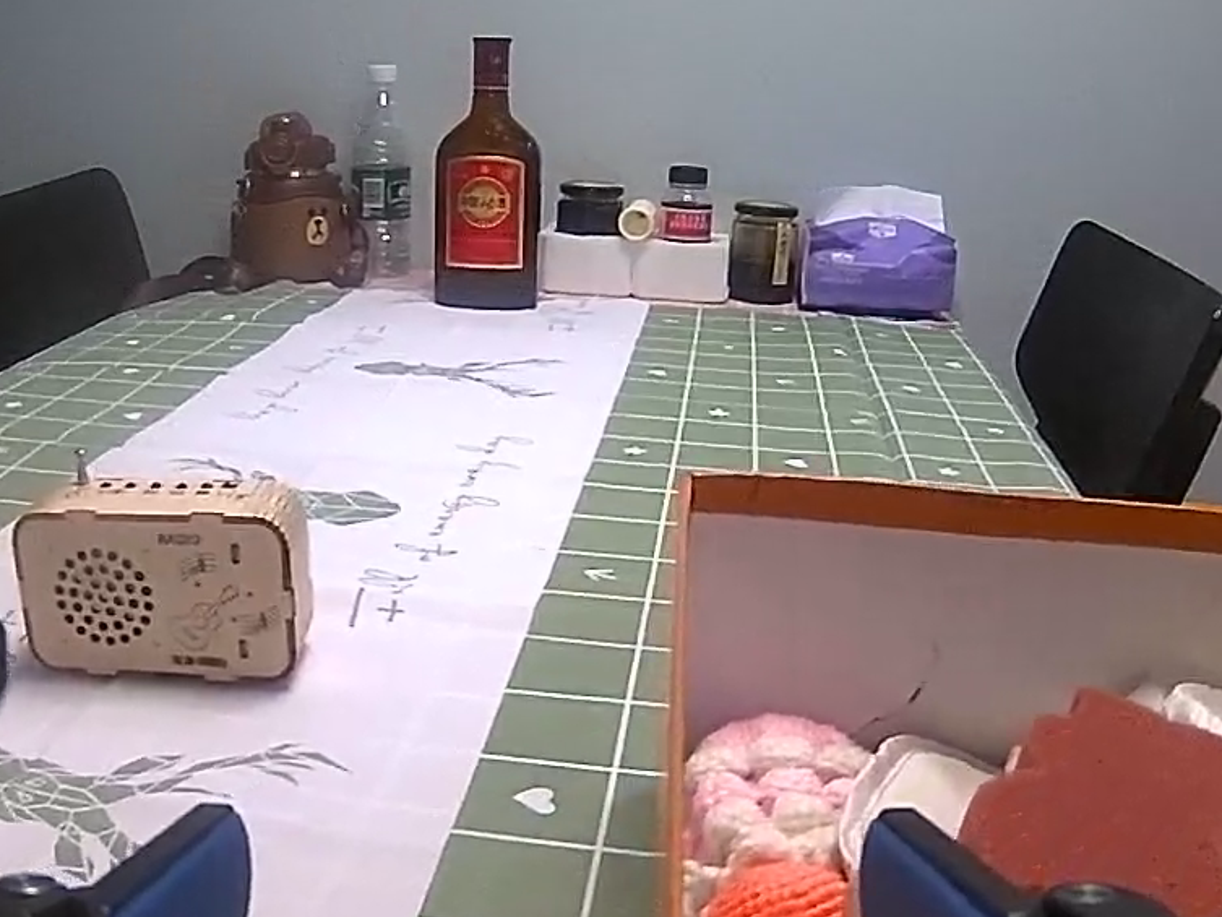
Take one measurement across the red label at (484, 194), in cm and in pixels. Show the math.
True size ≈ 10.5 cm
Opposite edges: (484, 154), (484, 268)
Apparent size = 268 − 154 = 114 px
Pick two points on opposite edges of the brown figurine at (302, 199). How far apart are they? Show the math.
True size ≈ 11.9 cm
Opposite edges: (236, 200), (352, 199)
Apparent size = √((352 − 236)² + (200 − 199)²) = 116 px
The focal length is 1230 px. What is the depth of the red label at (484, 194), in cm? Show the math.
Distance = focal length × true size / apparent size = 1230 × 10.5 / 114 = 113.3 cm
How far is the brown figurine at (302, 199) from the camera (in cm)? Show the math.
Distance = focal length × true size / apparent size = 1230 × 11.9 / 116 = 126.2 cm
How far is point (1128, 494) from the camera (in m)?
0.738
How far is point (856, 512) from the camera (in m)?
0.379
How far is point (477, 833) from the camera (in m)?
0.395
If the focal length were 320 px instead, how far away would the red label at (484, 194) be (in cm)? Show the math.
Distance = focal length × true size / apparent size = 320 × 10.5 / 114 = 29.5 cm
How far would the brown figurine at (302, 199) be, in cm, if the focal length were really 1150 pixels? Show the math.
Distance = focal length × true size / apparent size = 1150 × 11.9 / 116 = 118.0 cm
